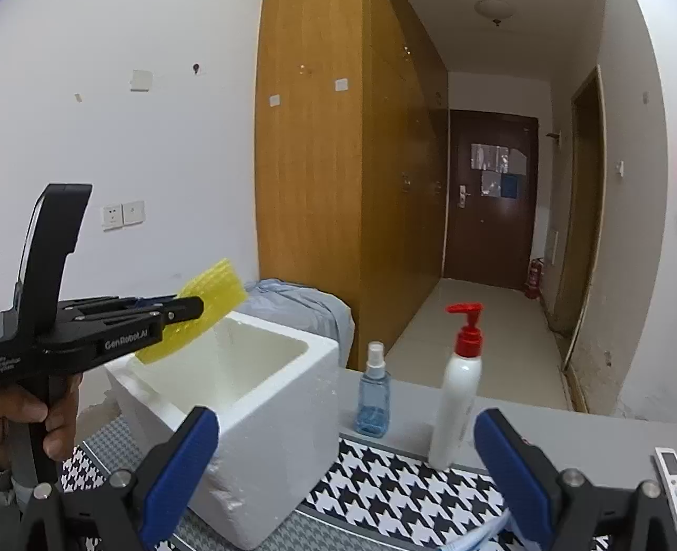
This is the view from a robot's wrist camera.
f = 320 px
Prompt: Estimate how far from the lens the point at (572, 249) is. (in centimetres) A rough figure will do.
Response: approx. 211 cm

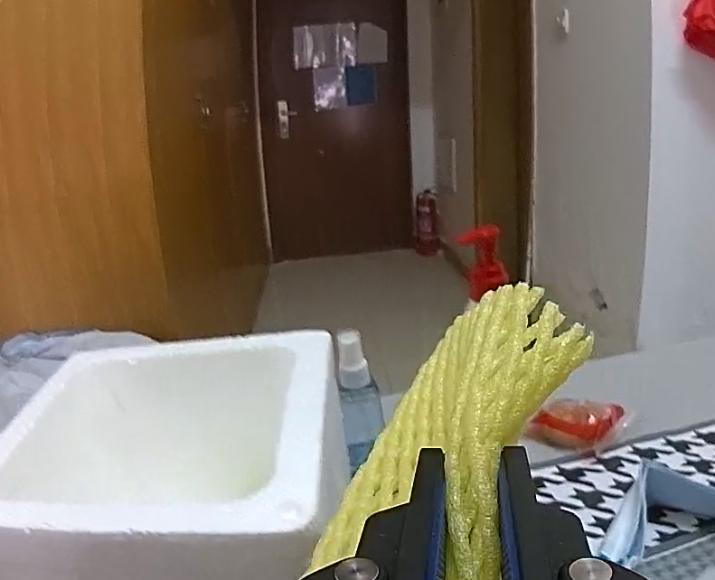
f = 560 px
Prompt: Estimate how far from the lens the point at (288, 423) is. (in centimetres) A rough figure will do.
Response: approx. 24 cm

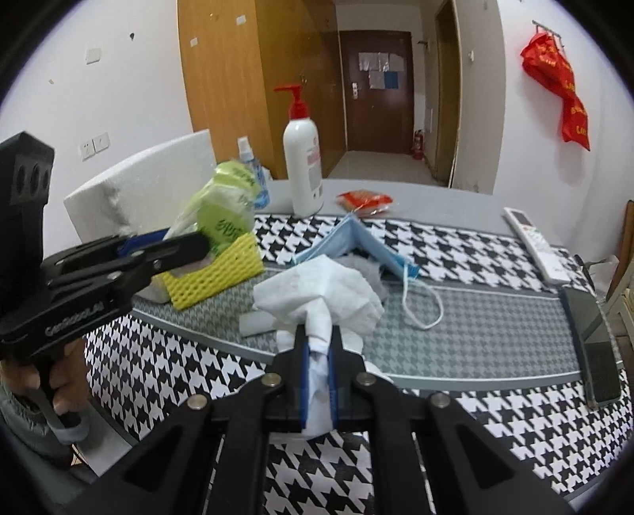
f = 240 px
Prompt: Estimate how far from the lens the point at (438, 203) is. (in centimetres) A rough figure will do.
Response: approx. 38 cm

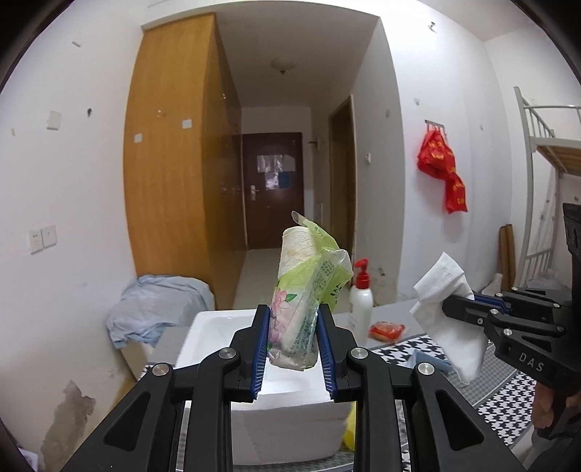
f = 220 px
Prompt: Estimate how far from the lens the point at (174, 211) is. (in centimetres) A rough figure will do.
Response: approx. 125 cm

